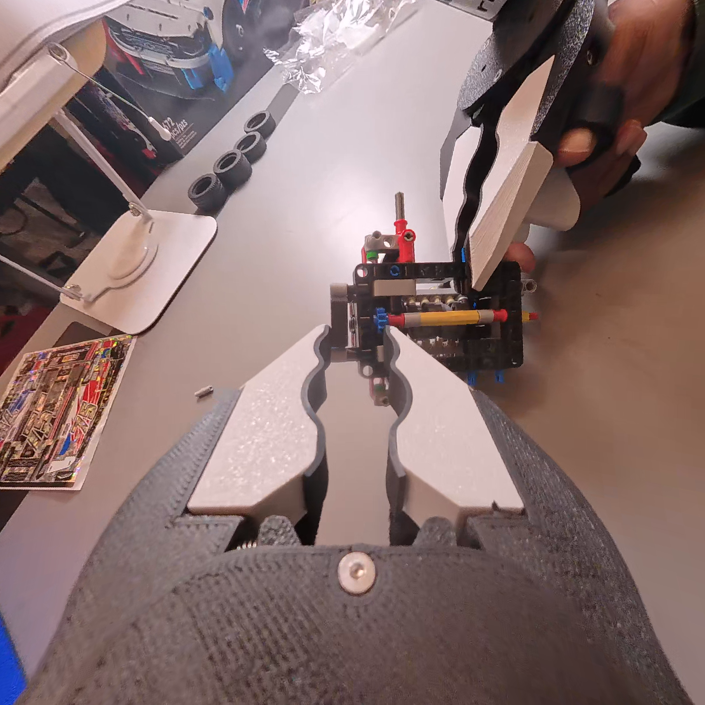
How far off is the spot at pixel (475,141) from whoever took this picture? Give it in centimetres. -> 18
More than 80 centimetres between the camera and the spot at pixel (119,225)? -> no
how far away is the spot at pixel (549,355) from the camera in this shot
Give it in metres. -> 0.19
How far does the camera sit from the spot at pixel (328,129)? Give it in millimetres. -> 391
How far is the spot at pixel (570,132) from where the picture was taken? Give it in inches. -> 6
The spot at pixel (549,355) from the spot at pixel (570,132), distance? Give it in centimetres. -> 12
